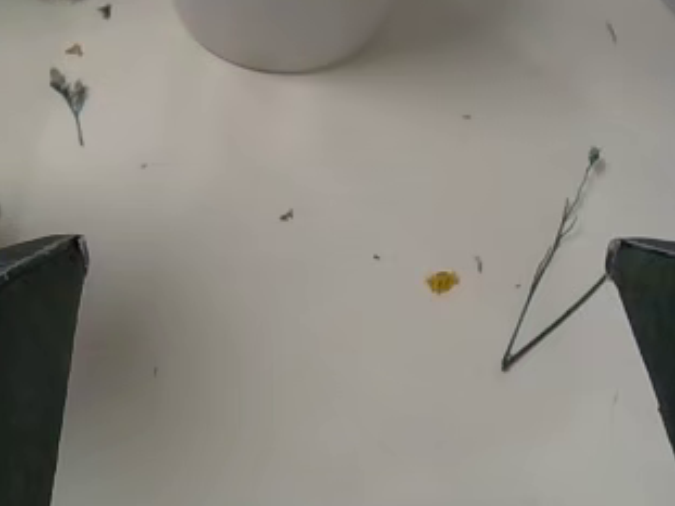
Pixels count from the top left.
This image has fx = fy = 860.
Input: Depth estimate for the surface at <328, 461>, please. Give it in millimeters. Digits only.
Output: 218
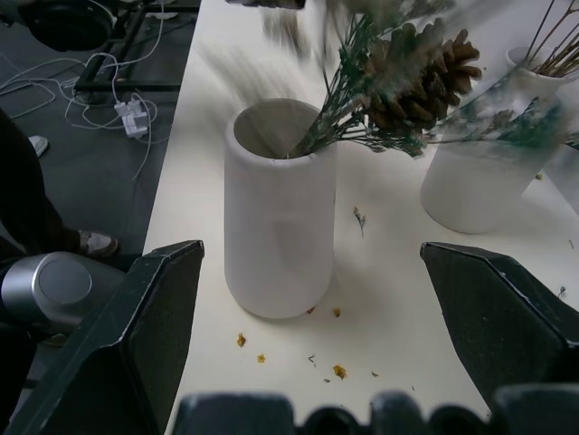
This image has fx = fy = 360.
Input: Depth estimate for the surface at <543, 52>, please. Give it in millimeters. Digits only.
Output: 229
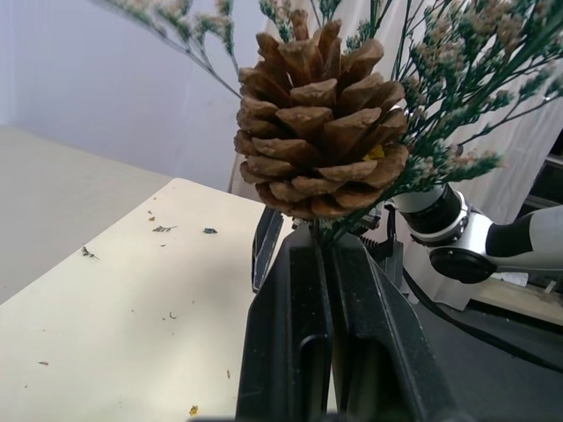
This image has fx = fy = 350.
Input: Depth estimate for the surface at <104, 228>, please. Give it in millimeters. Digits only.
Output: 498
